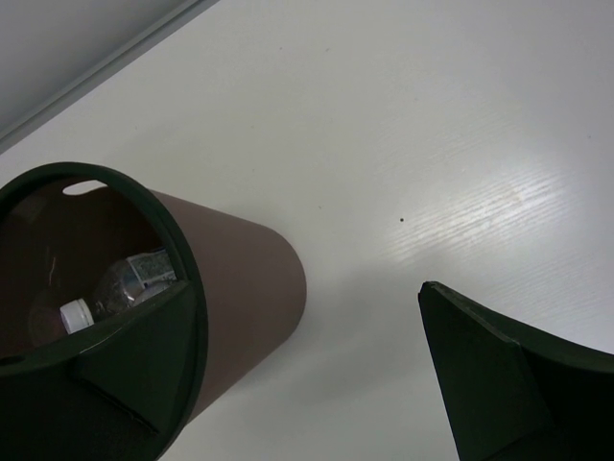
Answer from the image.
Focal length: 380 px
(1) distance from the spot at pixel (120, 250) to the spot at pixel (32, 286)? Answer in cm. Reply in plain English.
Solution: Taking depth into account, the spot at pixel (120, 250) and the spot at pixel (32, 286) are 8 cm apart.
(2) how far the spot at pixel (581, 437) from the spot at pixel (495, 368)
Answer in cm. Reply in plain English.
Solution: Taking depth into account, the spot at pixel (581, 437) and the spot at pixel (495, 368) are 3 cm apart.
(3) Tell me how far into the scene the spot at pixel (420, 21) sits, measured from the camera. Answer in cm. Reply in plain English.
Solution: The spot at pixel (420, 21) appears at a camera distance of 41 cm.
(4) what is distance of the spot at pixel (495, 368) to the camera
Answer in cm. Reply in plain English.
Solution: The spot at pixel (495, 368) sits 9 cm from the camera.
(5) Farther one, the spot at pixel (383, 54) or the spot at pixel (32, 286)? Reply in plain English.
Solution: Of the spot at pixel (383, 54) and the spot at pixel (32, 286), the more distant from the viewpoint is the spot at pixel (383, 54).
